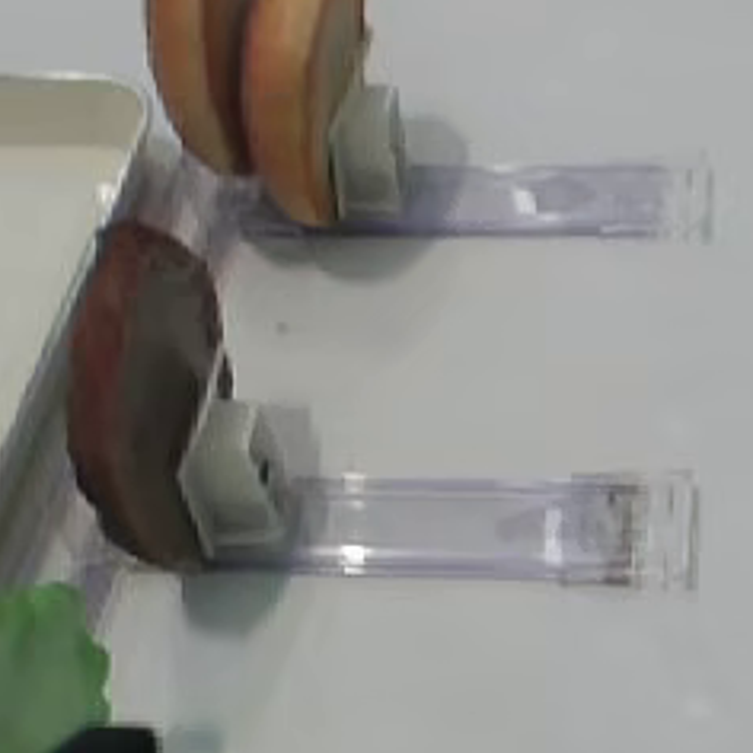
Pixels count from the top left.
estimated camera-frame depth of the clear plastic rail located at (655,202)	0.540 m
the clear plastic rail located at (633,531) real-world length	0.120 m
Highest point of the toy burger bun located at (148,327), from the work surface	0.097 m
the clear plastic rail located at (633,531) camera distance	0.446 m
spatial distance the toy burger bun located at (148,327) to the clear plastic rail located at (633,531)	0.145 m
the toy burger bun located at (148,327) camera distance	0.396 m
